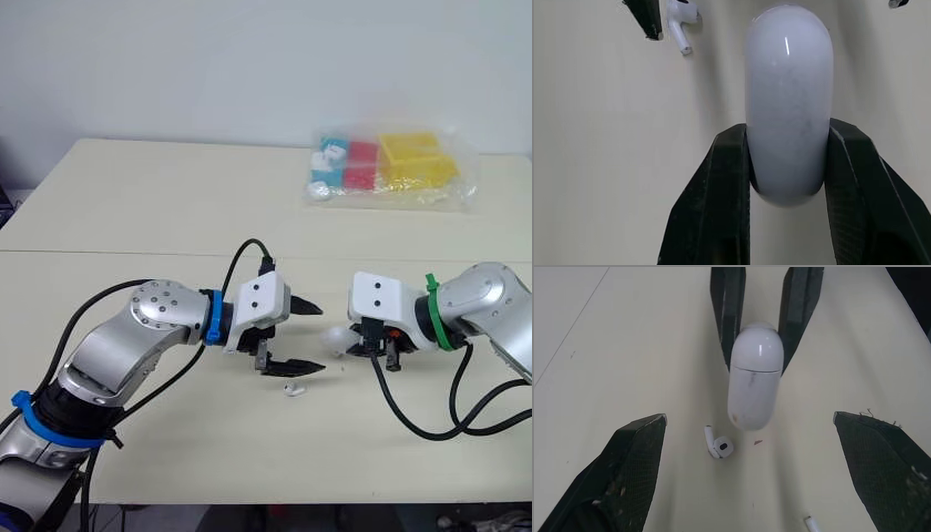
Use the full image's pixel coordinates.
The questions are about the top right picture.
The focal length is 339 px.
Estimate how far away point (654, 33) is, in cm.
10.2
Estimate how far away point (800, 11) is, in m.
0.081
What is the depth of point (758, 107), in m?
0.079
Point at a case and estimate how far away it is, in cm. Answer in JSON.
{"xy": [788, 88], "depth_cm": 7.6}
